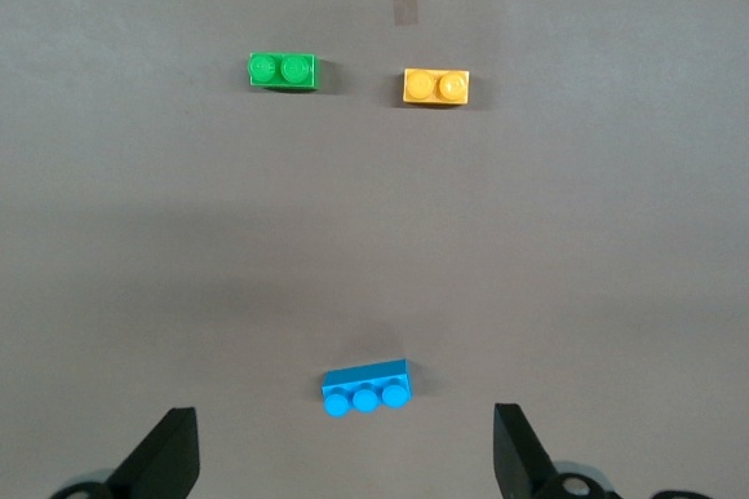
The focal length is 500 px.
Query: Robot: what's my move to the green brick in my own frame, on all axes in mm?
Result: left: 91, up: 182, forward: 331
Query: Measure how far the block at (368, 387) is from the gripper's fingertips. Give it in mm. Number only.
Result: 395
